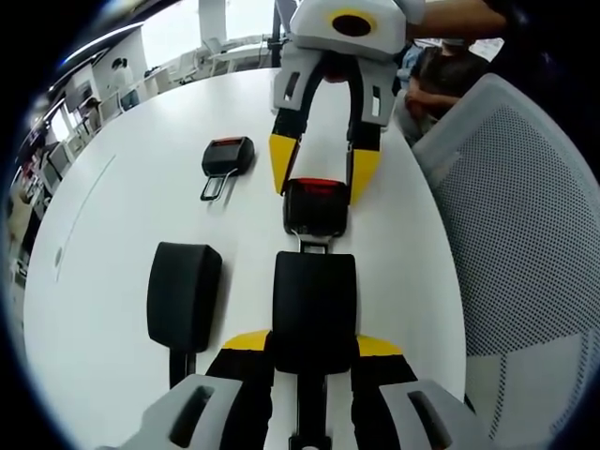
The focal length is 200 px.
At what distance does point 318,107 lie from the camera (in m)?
0.28

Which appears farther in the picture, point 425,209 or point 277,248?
point 425,209

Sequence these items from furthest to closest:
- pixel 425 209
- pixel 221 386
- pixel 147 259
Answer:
pixel 425 209, pixel 147 259, pixel 221 386

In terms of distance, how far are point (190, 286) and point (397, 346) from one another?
0.15 metres

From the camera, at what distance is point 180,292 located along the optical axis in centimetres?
10.6

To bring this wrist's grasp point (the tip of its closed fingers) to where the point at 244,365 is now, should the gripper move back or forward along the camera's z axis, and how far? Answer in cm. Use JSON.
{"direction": "back", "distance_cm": 4.5}

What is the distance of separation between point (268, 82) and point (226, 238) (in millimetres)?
424

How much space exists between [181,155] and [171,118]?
0.19 metres

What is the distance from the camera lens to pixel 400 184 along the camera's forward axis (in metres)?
0.20

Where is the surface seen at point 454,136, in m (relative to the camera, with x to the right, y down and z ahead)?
(0.185, -0.132, 0.178)

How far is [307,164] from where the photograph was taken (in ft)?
0.67

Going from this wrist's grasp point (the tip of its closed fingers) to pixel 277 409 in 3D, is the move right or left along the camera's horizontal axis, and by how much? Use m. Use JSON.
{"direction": "left", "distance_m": 0.025}

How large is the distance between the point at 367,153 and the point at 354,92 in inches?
2.24

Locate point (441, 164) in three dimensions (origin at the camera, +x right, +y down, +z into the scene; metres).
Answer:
(0.172, -0.099, 0.205)

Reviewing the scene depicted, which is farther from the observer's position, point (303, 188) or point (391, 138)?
point (391, 138)

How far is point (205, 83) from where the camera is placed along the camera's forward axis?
1.301 ft

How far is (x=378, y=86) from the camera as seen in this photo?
0.12 metres

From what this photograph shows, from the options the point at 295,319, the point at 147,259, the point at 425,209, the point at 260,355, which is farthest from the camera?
the point at 425,209

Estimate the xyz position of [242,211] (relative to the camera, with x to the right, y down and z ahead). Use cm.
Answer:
(-6.1, -2.6, 17.2)

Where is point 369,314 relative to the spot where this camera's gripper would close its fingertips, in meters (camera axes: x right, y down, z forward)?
(0.041, -0.004, 0.019)

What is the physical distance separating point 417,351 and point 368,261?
0.09 meters

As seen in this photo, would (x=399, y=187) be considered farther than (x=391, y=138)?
No

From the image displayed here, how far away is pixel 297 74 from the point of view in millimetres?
118

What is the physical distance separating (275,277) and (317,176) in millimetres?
121

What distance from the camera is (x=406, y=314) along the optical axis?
0.13 meters

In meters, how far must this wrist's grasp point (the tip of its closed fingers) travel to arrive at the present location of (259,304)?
0.05

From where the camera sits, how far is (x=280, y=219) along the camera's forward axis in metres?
0.17
